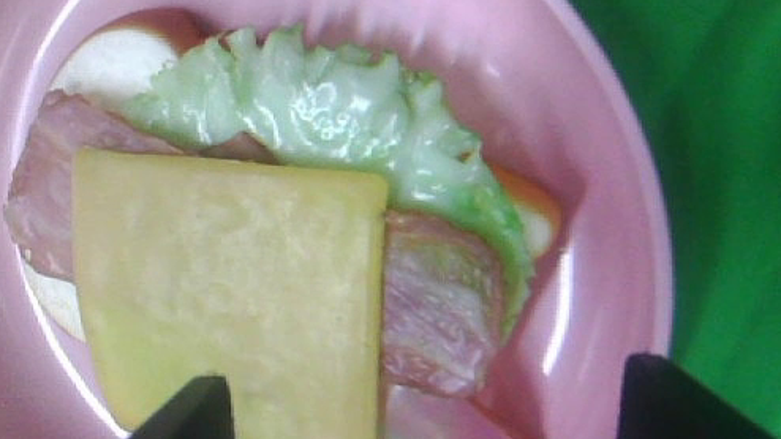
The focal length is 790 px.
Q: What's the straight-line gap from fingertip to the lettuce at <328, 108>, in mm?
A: 87mm.
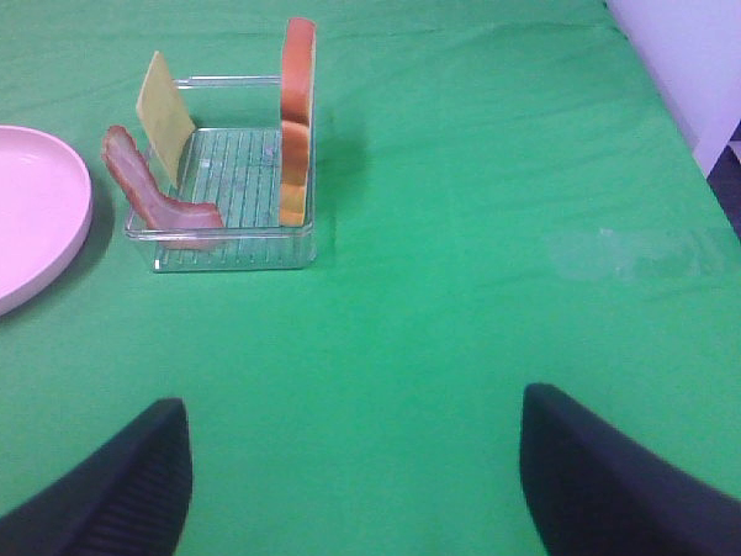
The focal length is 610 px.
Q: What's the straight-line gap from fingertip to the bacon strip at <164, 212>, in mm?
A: 395mm.
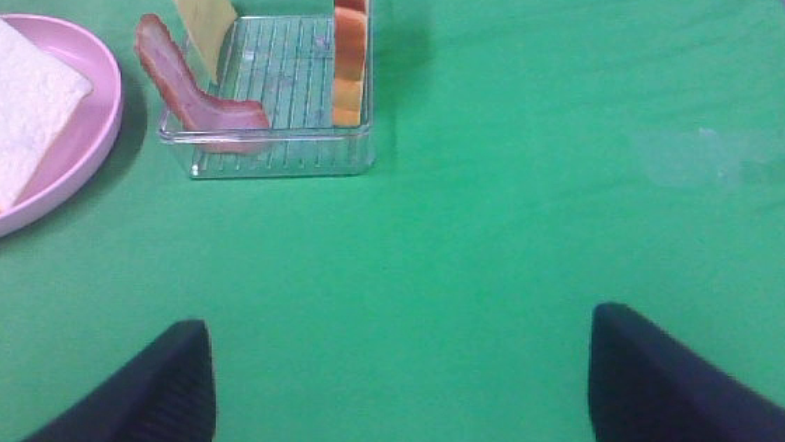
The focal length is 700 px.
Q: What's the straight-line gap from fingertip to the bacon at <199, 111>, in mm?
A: 392mm.
